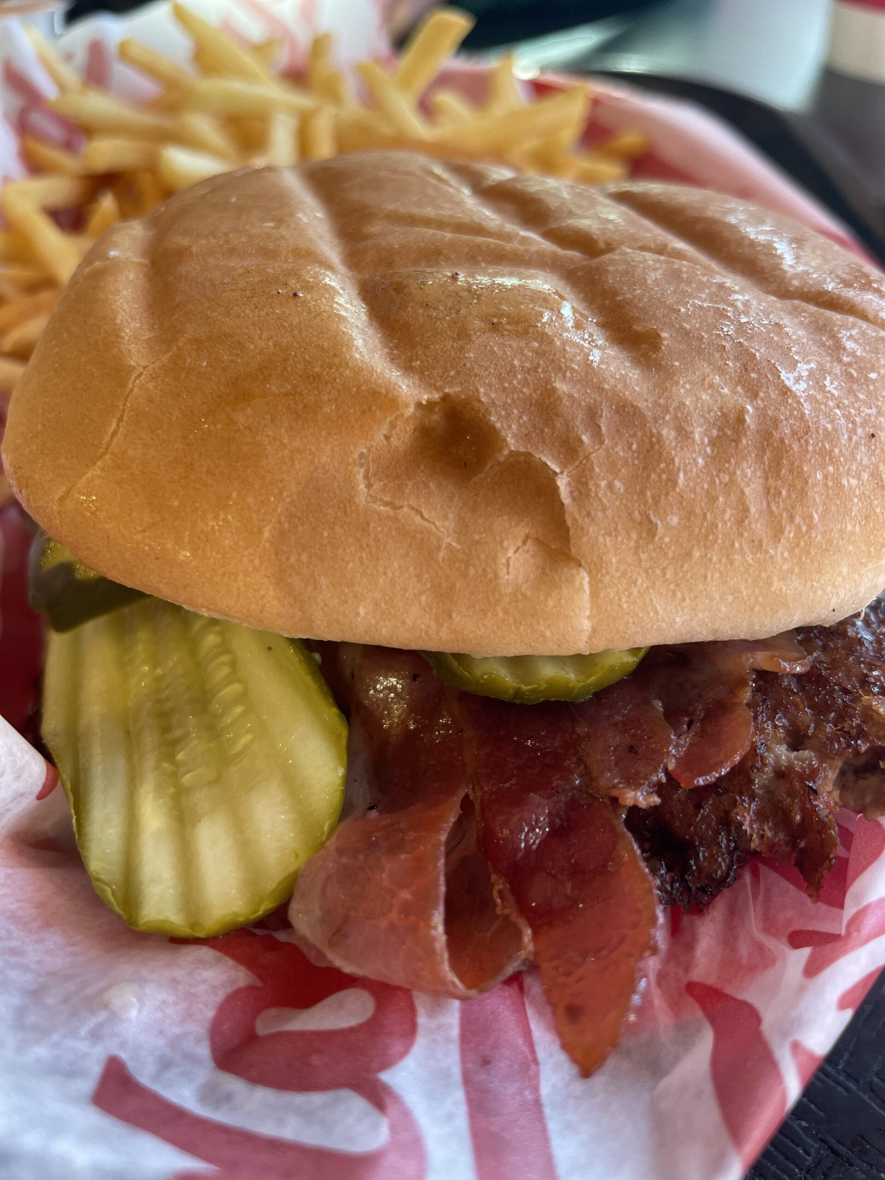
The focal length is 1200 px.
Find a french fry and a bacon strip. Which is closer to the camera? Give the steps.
French fry: pixel (523, 123), depth: about 26.1 cm
Bacon strip: pixel (561, 867), depth: about 15.7 cm
Compare the depths: 15.7 < 26.1
Answer: bacon strip
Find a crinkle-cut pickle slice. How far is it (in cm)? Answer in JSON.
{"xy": [191, 764], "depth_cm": 16.1}
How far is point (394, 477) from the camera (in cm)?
14.7
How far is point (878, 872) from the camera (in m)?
0.17
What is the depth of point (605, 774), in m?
0.16
